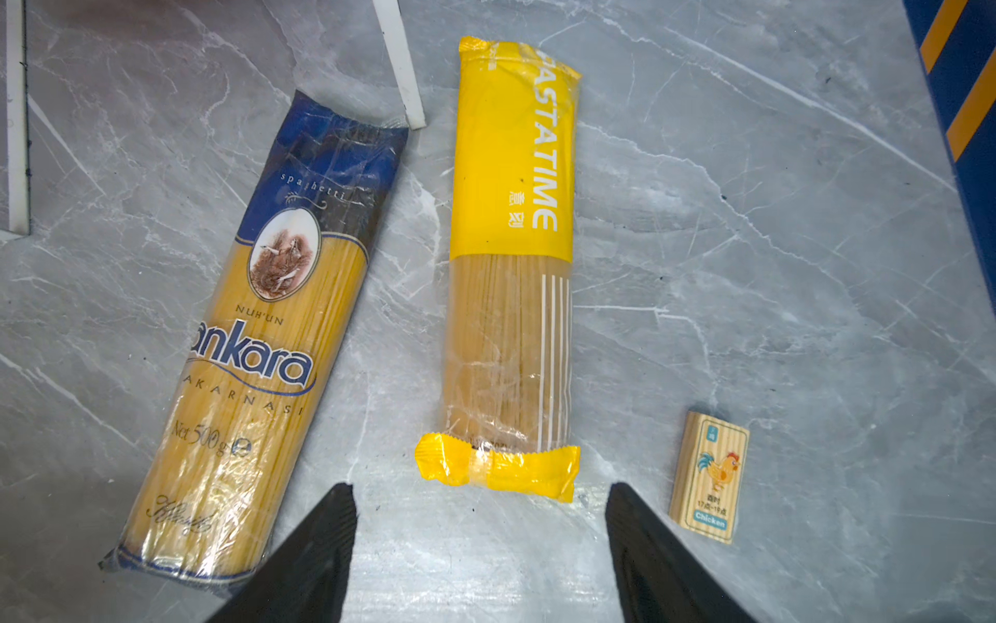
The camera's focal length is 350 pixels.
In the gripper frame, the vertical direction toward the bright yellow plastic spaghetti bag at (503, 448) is down.
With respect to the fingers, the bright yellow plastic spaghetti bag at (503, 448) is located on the right.
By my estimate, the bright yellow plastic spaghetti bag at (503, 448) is 17.9 cm from the camera.
